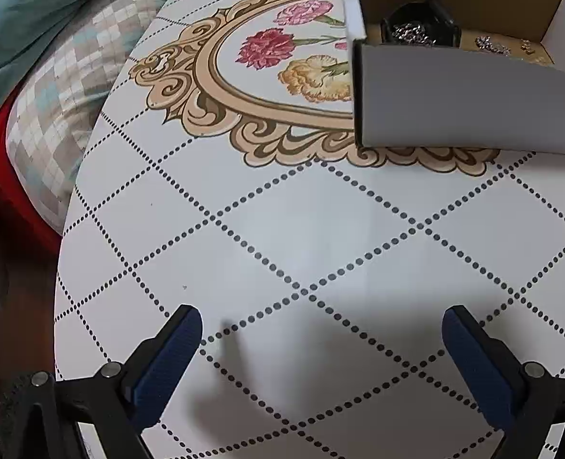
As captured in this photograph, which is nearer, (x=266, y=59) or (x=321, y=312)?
(x=321, y=312)

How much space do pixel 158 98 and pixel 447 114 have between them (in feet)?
0.648

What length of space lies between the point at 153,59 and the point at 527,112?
11.13 inches

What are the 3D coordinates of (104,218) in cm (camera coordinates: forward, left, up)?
(17.6, 12.4, 0.6)

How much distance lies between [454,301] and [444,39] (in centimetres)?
15.4

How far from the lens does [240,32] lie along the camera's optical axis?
0.199 m

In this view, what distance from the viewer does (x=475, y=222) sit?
12.2 centimetres

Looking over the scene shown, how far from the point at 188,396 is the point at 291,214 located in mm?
112

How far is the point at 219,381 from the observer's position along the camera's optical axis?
13.1cm

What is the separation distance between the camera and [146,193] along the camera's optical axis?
6.77 inches

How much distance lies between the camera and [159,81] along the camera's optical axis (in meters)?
0.203

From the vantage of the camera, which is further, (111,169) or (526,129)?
(111,169)

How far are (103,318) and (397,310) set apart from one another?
0.171 meters

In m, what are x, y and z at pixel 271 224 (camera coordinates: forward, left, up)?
(0.147, 0.005, 0.002)

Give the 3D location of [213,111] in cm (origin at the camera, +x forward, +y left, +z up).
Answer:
(17.8, 4.7, 7.6)

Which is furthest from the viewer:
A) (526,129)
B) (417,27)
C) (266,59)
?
(266,59)

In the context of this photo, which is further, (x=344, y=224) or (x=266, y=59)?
(x=266, y=59)

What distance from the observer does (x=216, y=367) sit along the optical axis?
133 mm

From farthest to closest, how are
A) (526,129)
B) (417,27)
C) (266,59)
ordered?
(266,59)
(417,27)
(526,129)

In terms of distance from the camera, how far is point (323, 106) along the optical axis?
159mm

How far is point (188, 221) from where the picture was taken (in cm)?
15.9

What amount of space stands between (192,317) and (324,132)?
11.5 centimetres

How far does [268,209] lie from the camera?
14.9cm
